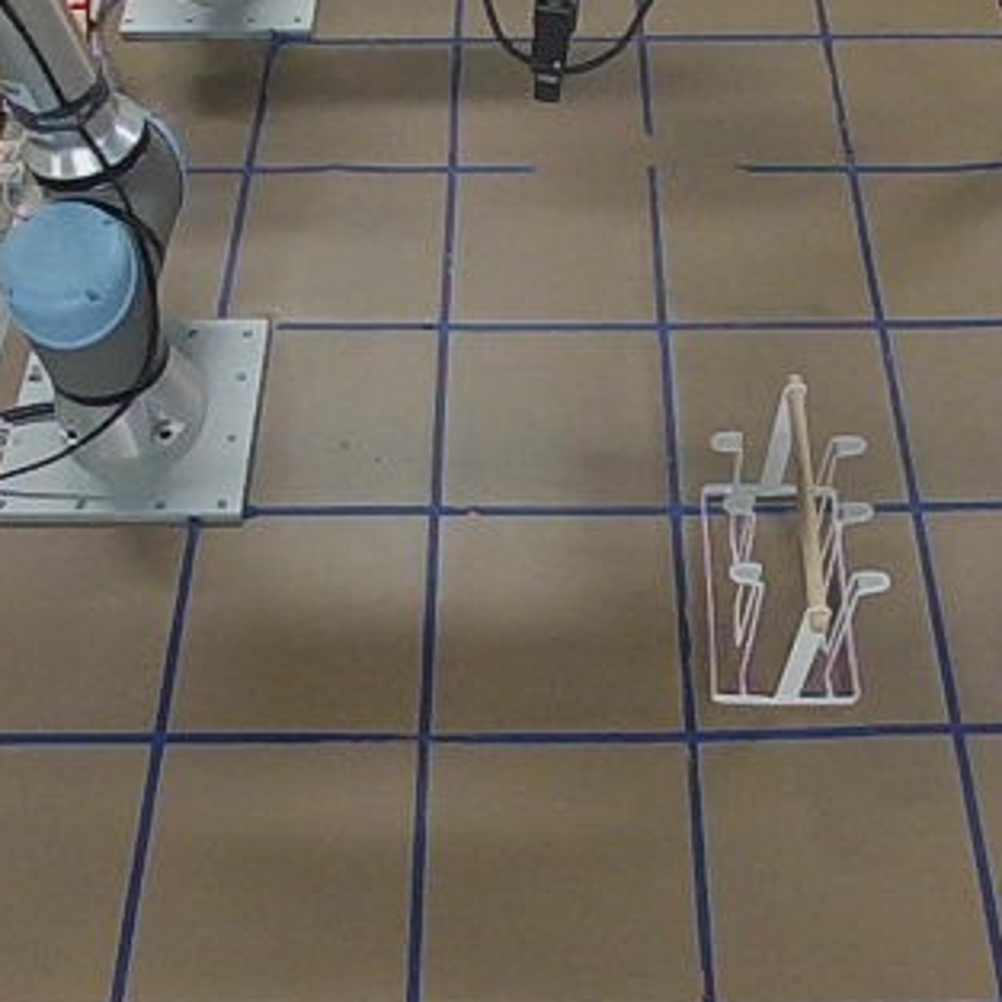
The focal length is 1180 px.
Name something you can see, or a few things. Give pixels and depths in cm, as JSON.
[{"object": "white wire cup rack", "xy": [779, 590], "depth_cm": 112.6}]
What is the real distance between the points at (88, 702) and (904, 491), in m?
0.809
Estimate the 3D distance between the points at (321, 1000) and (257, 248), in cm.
83.3
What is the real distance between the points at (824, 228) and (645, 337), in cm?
26.3
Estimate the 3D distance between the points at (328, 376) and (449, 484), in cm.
19.7
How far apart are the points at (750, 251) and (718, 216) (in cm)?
6.7
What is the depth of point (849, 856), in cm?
100.6
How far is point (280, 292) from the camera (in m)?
1.315
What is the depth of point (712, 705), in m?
1.074
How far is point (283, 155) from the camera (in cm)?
143.2
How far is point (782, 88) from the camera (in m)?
1.492
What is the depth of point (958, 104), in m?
1.465
